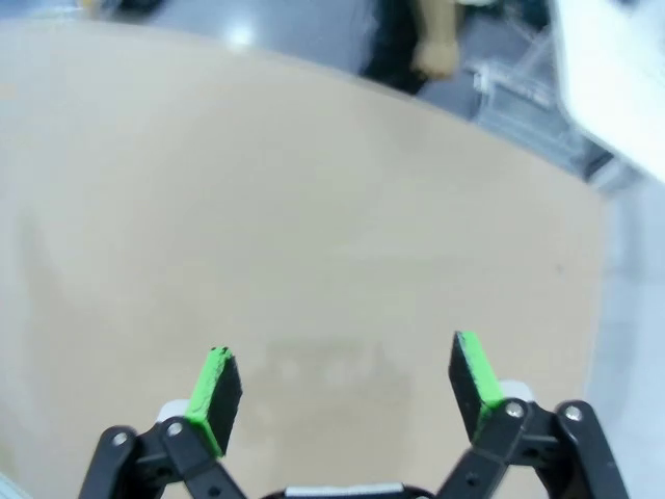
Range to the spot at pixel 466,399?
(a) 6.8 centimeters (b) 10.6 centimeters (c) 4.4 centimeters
(b) 10.6 centimeters
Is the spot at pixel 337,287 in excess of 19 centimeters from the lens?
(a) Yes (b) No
(a) Yes
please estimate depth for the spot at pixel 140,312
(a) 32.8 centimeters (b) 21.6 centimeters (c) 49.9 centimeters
(a) 32.8 centimeters
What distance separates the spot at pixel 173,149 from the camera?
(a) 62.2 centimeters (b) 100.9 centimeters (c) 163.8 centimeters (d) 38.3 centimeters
(d) 38.3 centimeters
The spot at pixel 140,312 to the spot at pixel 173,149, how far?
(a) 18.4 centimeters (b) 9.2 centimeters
(a) 18.4 centimeters
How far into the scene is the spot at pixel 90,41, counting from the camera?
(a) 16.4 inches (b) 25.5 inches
(a) 16.4 inches
